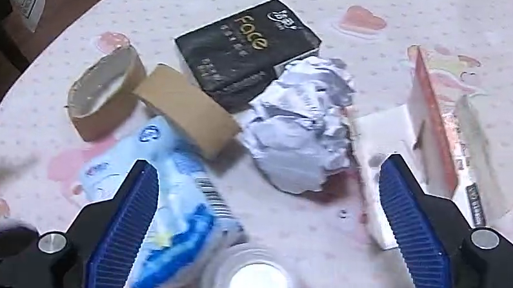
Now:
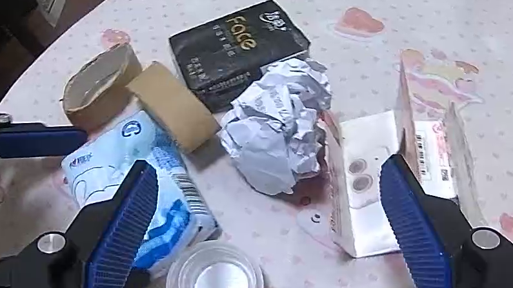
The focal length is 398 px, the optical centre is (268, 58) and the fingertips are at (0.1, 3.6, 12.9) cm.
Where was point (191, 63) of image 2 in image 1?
[203, 64]
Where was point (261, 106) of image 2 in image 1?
[287, 105]
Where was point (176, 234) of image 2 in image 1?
[200, 239]
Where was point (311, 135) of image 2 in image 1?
[340, 131]
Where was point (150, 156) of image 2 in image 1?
[166, 161]
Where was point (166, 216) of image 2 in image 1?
[188, 221]
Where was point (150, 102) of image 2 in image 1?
[160, 105]
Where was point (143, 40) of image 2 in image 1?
[145, 43]
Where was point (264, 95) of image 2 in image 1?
[288, 94]
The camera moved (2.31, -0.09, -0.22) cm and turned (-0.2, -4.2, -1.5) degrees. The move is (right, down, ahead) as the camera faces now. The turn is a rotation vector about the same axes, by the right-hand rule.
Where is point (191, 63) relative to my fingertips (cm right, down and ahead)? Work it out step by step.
Match in image 1: (203, 64)
Lens distortion: small
Corrected for the turn = (203, 64) rotated by (0.2, 4.2, 1.5) degrees = (233, 61)
Parallax in x = 233 - 191 = 42 px
Pixels from centre = 233 - 268 = -35 px
Depth = (focal length × move right - pixels from centre × move ahead) / parallax = (398 × 2.31 - (-35) × (-0.22)) / 42 = (919.38 - 7.7) / 42 = 911.68 / 42 = 21.7 cm
Right of the camera = (x - centre x) × depth / focal length = (191 - 268) × 21.7 / 398 = -4.2 cm
Down from the camera = (y - centre y) × depth / focal length = (63 - 58) × 21.7 / 398 = 0.3 cm
From the fingertips = (right, down, depth) - fingertips = (-4.2, 0.3, 21.7) - (0.1, 3.6, 12.9) = (-4.3, -3.3, 8.8) cm
Would the fingertips close on that exact spot? no
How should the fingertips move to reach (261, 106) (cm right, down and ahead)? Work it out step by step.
Match in image 1: (287, 105)
Lens distortion: small
Corrected for the turn = (287, 105) rotated by (0.2, 4.2, 1.5) degrees = (315, 105)
Parallax in x = 315 - 261 = 54 px
Pixels from centre = 315 - 268 = 47 px
Depth = (focal length × move right - pixels from centre × move ahead) / parallax = (398 × 2.31 - 47 × (-0.22)) / 54 = (919.38 - (-10.34)) / 54 = 929.72 / 54 = 17.2 cm
Right of the camera = (x - centre x) × depth / focal length = (261 - 268) × 17.2 / 398 = -0.3 cm
Down from the camera = (y - centre y) × depth / focal length = (106 - 58) × 17.2 / 398 = 2.1 cm
From the fingertips = (right, down, depth) - fingertips = (-0.3, 2.1, 17.2) - (0.1, 3.6, 12.9) = (-0.4, -1.5, 4.3) cm
Would the fingertips close on that exact spot? no
